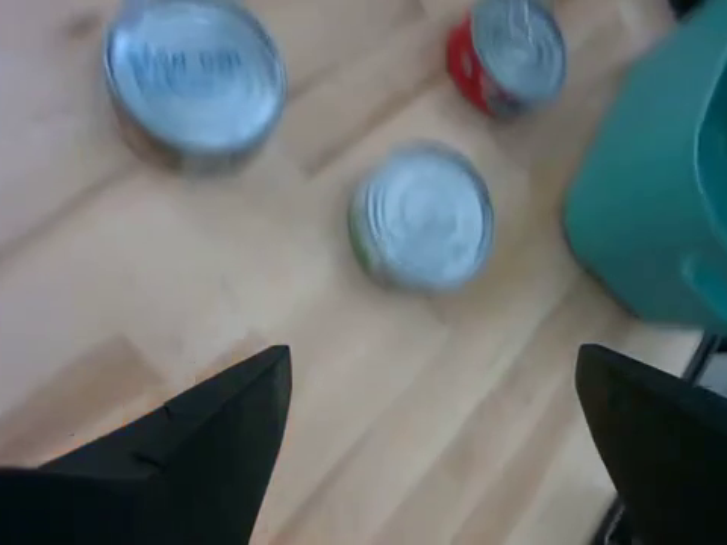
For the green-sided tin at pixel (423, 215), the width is 8.9 cm.
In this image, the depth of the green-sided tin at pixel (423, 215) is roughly 28.2 cm.
